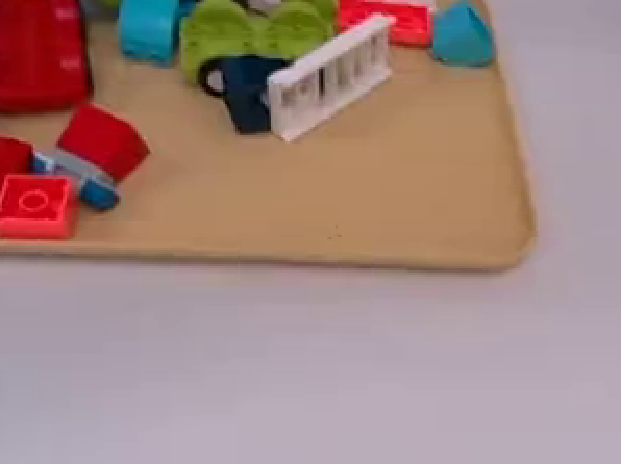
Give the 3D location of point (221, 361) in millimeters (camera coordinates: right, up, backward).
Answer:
(-42, -63, -401)

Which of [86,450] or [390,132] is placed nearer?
[86,450]

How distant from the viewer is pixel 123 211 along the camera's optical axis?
0.457 m

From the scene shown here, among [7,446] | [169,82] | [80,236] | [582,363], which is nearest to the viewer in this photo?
[7,446]

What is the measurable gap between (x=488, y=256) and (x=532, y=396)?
84mm

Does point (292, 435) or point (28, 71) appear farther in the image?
point (28, 71)

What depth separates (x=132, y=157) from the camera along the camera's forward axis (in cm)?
47.0

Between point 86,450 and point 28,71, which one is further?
point 28,71

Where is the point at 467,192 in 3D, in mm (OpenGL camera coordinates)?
(94, 23, -484)

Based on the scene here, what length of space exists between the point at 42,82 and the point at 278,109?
0.432ft

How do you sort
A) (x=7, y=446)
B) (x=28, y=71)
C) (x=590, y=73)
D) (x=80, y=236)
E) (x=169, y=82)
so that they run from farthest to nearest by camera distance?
(x=590, y=73) > (x=169, y=82) > (x=28, y=71) > (x=80, y=236) > (x=7, y=446)

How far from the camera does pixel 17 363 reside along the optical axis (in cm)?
39.5

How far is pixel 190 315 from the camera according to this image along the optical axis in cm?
41.7

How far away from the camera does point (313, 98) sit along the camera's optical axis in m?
0.499

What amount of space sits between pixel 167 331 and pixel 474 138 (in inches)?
9.01

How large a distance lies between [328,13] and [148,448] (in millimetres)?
310

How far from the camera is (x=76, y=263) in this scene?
0.434 meters

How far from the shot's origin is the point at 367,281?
0.438 metres

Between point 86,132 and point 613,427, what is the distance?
12.40 inches

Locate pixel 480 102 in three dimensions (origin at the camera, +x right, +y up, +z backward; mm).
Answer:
(112, 84, -538)

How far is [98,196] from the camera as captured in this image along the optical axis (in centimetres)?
44.7

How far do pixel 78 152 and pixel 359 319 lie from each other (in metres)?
0.173

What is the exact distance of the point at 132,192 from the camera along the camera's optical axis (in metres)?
0.466
